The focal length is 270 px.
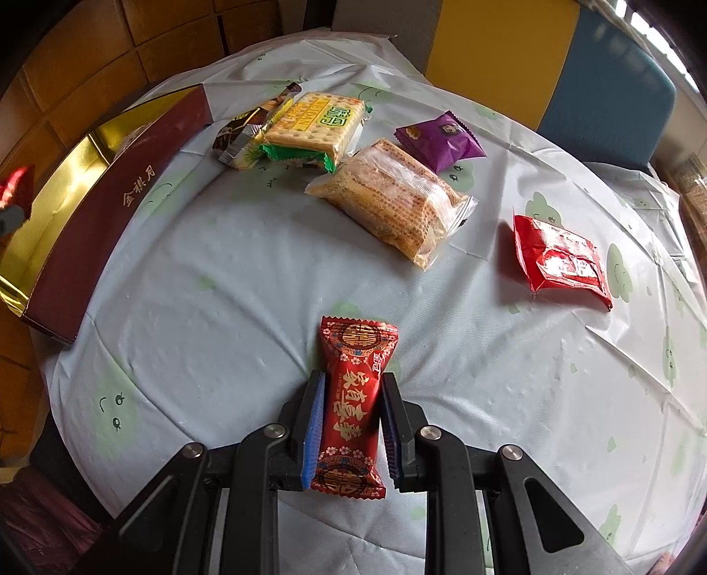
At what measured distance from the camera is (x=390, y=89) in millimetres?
232

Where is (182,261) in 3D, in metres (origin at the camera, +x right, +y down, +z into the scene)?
(-0.105, -0.029, 0.144)

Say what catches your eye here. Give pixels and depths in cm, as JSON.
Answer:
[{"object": "purple foil packet", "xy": [438, 142], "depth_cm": 16.4}]

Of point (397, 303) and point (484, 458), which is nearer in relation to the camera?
point (484, 458)

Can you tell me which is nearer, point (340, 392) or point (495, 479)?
point (495, 479)

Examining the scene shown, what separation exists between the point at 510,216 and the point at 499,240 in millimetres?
32

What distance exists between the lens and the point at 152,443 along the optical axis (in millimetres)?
101

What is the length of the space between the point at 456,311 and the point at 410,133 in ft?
0.460

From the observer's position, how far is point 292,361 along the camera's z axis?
125 millimetres

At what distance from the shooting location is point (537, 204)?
17.7 centimetres

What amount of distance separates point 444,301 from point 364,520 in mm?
118

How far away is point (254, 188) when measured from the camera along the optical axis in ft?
0.546

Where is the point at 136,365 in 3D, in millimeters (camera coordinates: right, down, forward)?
(-123, 32, 117)

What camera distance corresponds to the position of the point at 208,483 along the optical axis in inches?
2.37

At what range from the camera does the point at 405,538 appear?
3.60 inches

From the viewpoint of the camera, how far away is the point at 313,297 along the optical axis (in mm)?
138

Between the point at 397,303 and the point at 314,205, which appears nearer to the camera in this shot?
the point at 397,303

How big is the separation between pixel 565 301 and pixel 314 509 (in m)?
0.195
